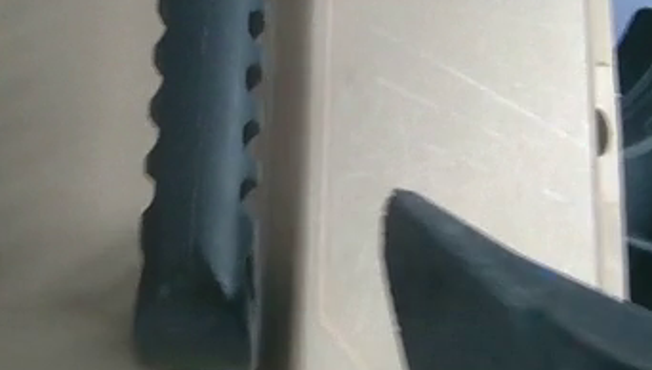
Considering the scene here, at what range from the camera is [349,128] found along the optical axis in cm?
18.1

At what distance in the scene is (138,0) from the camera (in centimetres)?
17.9

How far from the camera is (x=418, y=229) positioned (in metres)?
0.130

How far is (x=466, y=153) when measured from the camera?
0.190m

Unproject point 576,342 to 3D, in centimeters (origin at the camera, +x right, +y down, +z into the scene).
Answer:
(2.3, 1.5, 8.5)

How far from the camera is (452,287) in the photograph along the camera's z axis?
4.52 inches

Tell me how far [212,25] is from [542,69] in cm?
9.8

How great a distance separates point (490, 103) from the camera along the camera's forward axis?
194 mm

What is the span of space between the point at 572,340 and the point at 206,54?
7.0cm

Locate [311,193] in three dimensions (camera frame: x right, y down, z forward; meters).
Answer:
(-0.004, 0.002, 0.176)

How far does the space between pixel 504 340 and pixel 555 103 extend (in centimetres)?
11.2

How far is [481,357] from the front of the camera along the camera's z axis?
0.346ft

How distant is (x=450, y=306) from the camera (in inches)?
4.58

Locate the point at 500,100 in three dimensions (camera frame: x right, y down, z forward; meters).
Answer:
(0.039, -0.020, 0.195)

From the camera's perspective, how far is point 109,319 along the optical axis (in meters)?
0.167
